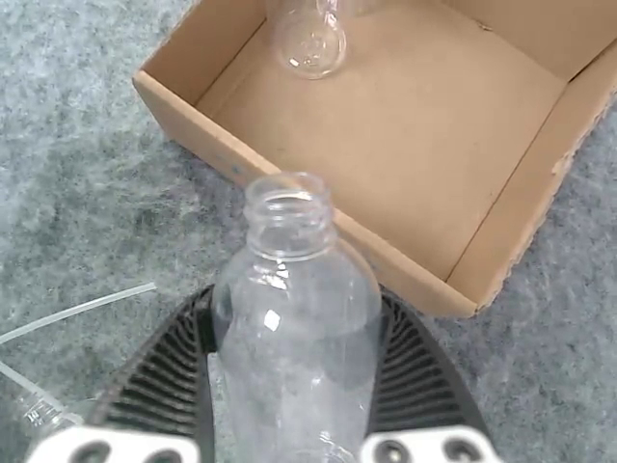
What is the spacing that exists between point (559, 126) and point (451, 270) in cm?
8.3

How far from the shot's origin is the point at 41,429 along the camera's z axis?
18.7cm

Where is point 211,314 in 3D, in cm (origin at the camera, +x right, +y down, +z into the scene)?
(-3.0, 2.3, 12.2)

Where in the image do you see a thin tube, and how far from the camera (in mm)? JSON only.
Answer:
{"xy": [78, 310], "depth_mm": 199}

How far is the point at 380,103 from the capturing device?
0.763 feet

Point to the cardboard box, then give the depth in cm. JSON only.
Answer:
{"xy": [387, 145], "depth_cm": 22.7}

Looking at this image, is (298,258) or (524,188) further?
(524,188)

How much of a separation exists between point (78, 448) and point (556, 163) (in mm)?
184

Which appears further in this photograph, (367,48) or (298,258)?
(367,48)

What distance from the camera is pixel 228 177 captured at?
0.21 meters

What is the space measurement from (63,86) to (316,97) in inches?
5.13

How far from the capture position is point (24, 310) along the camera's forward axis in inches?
7.80

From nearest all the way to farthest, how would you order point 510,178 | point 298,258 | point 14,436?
1. point 298,258
2. point 14,436
3. point 510,178

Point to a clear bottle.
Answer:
[295, 327]

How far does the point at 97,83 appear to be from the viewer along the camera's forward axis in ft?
0.74

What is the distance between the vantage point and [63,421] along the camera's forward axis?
0.19m

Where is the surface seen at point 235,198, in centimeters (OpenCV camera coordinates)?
(-4.1, -1.7, 21.5)

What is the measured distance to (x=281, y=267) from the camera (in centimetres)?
11.5

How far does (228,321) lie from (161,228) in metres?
0.11

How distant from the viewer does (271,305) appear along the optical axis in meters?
0.12
